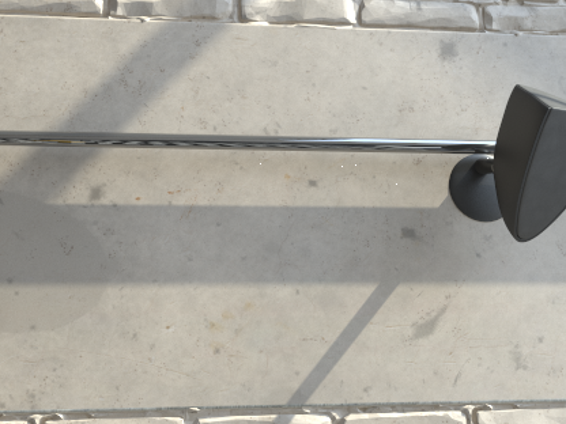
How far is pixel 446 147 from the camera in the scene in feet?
7.98

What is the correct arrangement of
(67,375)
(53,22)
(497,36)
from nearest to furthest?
(67,375) < (53,22) < (497,36)

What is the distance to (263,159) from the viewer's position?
2413mm

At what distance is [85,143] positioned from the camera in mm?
2307

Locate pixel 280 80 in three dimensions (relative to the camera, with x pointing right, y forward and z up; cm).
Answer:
(0, 246, 27)

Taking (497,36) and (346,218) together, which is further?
(497,36)

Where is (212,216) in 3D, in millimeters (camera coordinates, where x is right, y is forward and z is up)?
(-137, 2365, -8)

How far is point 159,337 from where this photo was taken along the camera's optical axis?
90.1 inches

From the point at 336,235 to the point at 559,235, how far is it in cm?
47

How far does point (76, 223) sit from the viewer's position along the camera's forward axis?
231 cm

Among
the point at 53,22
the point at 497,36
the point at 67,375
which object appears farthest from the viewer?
the point at 497,36

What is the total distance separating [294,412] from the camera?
2306 mm

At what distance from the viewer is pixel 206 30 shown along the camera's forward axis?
2.46 meters

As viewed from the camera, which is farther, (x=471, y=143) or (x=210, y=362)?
(x=471, y=143)

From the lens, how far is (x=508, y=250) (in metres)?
2.45

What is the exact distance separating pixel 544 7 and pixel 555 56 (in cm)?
12

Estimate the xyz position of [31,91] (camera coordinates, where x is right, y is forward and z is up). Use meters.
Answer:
(-0.49, 2.37, 0.24)

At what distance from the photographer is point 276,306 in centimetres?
234

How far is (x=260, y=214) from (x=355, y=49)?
0.42 meters

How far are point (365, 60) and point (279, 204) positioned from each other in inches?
14.5

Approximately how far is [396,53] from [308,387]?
0.72m

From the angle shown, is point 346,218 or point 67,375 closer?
point 67,375

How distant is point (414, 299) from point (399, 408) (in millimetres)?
212
